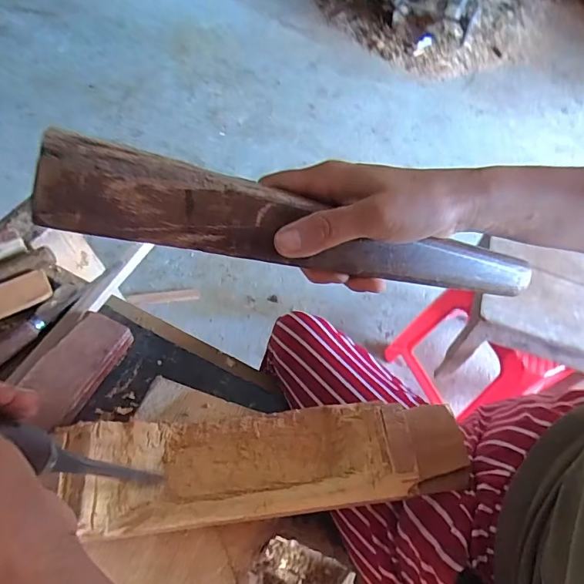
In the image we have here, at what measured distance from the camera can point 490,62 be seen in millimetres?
2216

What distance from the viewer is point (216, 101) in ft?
6.183

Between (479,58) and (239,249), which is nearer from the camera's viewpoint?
(239,249)

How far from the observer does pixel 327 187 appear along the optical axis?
0.898ft

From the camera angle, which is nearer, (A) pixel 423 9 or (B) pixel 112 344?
(B) pixel 112 344

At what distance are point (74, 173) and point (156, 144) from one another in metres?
1.593

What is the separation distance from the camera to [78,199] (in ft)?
0.728

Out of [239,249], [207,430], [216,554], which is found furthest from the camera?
[207,430]

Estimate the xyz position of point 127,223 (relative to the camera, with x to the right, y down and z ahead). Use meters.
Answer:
(-0.086, -0.036, 0.233)

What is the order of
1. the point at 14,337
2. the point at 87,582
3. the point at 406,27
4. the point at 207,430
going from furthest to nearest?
the point at 406,27, the point at 14,337, the point at 207,430, the point at 87,582

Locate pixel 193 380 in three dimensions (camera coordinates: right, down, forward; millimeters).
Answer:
(-129, 117, 587)

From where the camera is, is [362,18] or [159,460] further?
[362,18]

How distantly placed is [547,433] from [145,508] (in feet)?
1.064

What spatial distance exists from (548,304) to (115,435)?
0.793 meters

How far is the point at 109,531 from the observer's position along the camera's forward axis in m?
0.348

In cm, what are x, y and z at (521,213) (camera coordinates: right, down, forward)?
(15.0, -5.1, 29.0)

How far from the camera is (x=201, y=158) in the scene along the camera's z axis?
1708 mm

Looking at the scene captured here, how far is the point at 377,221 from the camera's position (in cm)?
25.4

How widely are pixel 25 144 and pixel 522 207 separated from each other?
1.845m

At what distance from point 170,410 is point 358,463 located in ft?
0.608

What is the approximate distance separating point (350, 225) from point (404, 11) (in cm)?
236.7

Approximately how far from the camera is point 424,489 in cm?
37.3

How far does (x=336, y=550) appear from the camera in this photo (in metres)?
0.503
